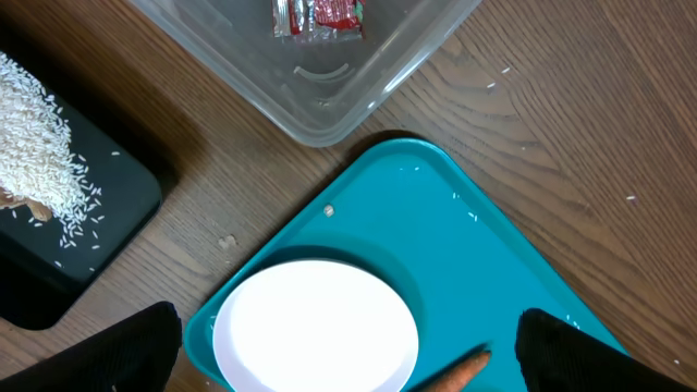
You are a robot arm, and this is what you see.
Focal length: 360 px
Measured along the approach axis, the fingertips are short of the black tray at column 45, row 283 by 18 centimeters.
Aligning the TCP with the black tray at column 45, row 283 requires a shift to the left.
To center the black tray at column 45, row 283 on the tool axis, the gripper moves 27 centimeters left and 14 centimeters down.
